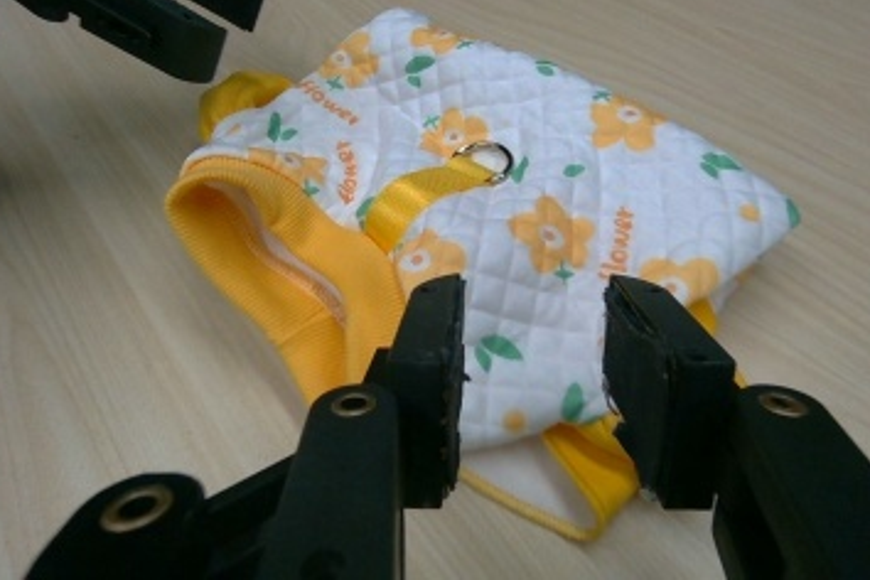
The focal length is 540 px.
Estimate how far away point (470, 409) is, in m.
0.157
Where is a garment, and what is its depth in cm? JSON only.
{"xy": [625, 200], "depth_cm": 19.0}
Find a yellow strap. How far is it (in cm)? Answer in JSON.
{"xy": [426, 185], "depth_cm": 18.8}
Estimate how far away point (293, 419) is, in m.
0.179
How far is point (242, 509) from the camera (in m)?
0.062
